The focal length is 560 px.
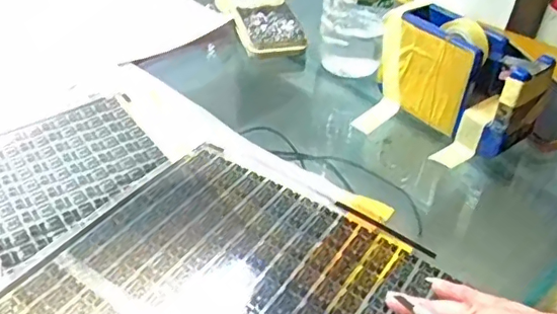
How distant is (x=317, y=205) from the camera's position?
391 mm

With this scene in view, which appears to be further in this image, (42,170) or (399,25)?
(399,25)

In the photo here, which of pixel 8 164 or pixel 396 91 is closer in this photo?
pixel 8 164

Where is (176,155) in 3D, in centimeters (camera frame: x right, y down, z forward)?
(-7.7, -0.1, 42.9)

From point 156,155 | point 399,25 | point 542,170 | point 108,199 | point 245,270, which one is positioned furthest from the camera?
point 542,170

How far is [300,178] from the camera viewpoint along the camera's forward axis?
1.376 ft

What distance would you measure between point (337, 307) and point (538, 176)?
0.445 metres

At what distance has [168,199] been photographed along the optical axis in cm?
38.5

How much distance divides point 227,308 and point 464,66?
10.47 inches

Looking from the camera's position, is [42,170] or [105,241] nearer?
[105,241]

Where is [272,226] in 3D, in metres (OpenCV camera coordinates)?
(-0.004, 0.046, 0.373)

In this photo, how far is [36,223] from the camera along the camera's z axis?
1.214 ft

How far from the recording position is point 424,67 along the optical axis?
0.468 m

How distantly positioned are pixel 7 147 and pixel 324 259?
25.8 cm

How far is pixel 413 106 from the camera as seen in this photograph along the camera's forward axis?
1.620ft

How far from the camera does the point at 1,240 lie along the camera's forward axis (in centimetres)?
35.8

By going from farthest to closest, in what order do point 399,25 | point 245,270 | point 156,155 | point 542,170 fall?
point 542,170
point 399,25
point 156,155
point 245,270

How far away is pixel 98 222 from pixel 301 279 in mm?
136

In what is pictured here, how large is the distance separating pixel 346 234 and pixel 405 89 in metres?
0.175

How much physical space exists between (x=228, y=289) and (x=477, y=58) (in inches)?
10.50

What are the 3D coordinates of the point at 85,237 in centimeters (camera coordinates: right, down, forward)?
(-12.1, 5.0, 35.2)

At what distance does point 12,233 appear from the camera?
0.363 metres

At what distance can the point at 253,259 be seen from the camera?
34.9 centimetres
